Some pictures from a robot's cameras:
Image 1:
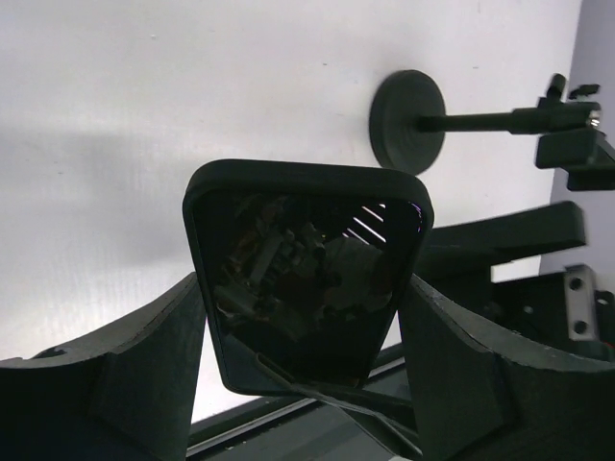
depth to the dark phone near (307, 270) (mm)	133
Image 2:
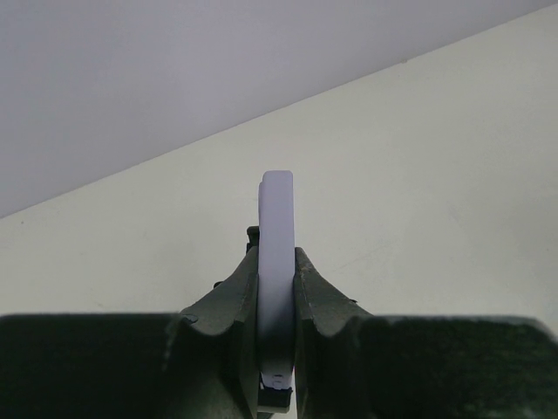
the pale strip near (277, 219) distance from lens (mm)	123
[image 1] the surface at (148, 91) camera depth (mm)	257
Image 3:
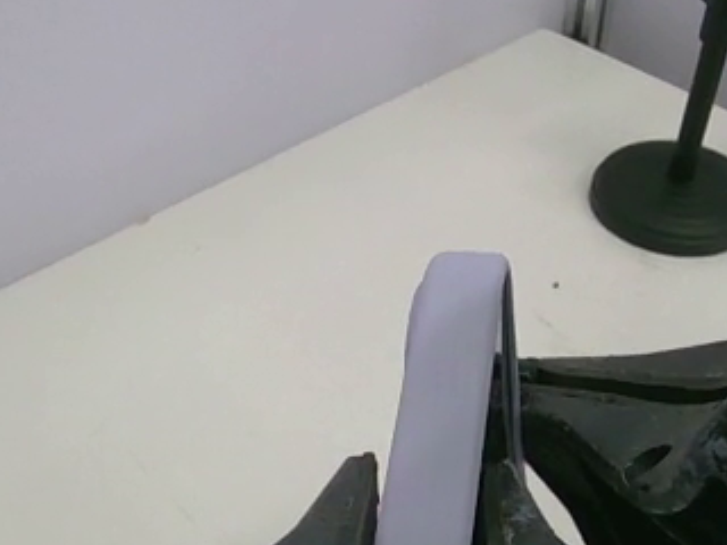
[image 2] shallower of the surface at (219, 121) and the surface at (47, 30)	surface at (47, 30)
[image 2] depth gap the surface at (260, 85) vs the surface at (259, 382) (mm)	356
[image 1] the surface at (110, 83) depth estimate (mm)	242
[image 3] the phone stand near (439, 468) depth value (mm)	110
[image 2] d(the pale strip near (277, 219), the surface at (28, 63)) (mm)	346
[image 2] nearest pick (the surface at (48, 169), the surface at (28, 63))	surface at (28, 63)
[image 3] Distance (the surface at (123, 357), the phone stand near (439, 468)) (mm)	431
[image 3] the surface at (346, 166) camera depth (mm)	646
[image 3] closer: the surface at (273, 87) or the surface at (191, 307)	surface at (191, 307)
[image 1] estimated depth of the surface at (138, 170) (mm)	263
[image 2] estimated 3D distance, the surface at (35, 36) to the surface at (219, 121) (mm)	225
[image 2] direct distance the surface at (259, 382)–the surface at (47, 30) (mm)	363
